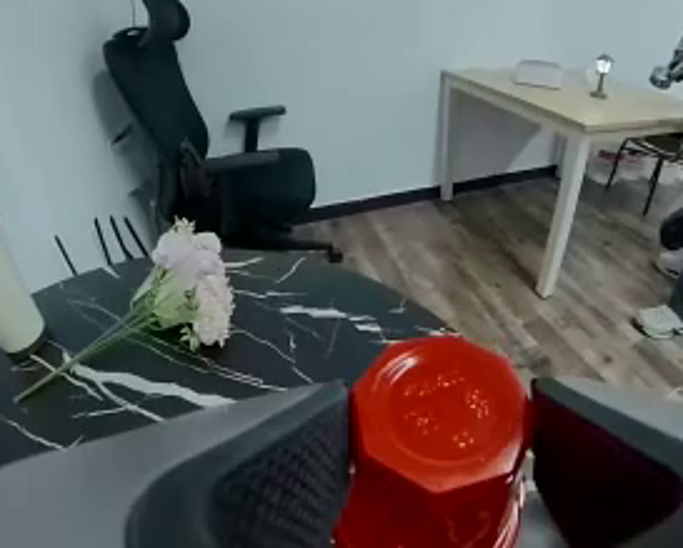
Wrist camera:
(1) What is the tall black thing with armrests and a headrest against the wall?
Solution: An office chair
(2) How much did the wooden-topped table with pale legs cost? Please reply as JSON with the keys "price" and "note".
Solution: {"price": null, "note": "The photo can't show what the table cost."}
(3) Along the viewing direction, how far away is the surface at <639, 399>?
Solution: 3.1 inches
(4) What distance separates the surface at <406, 36> from the camera?
Solution: 59.4 inches
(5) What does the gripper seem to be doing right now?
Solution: Holding a red cup-like object
(6) Is it the case that the surface at <569, 306> lies farther from the camera than the surface at <661, 436>? True or false?
Solution: true
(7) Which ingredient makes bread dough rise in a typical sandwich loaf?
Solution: Yeast
(8) Say the depth of the top red cup at pixel <439, 429>.
Solution: 4.3 inches
